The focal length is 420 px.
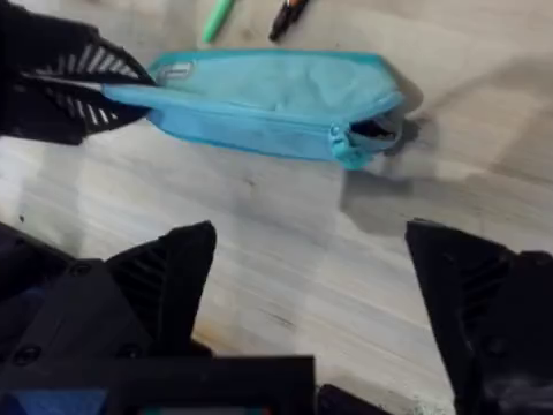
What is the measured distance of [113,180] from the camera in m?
0.469

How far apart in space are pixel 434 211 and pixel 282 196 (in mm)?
134

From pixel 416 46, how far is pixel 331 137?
4.54 inches

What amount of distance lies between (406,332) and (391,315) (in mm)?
20

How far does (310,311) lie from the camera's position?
0.401 metres

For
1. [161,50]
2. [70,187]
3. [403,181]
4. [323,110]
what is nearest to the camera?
[323,110]

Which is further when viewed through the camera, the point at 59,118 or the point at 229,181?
the point at 229,181

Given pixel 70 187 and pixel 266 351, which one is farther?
pixel 70 187

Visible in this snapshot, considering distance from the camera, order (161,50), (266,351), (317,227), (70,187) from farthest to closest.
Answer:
(70,187) → (266,351) → (161,50) → (317,227)

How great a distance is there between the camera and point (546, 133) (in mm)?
281

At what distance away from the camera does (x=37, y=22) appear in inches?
11.56

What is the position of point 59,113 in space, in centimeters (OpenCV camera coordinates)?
(-15.4, -6.7, 31.1)

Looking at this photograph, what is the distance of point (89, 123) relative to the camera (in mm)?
326

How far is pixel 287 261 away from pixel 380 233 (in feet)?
0.312

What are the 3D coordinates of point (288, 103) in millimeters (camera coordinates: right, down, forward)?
(8, -68, 273)

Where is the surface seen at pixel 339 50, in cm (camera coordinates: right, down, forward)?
(5.0, -12.5, 33.1)

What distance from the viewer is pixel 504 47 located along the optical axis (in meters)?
0.281

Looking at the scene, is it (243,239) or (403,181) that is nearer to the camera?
(403,181)

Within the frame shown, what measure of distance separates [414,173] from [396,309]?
0.121 metres

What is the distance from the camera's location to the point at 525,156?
290 millimetres

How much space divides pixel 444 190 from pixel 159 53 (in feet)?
0.945

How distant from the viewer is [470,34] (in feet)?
0.945

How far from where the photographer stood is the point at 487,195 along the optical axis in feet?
1.008
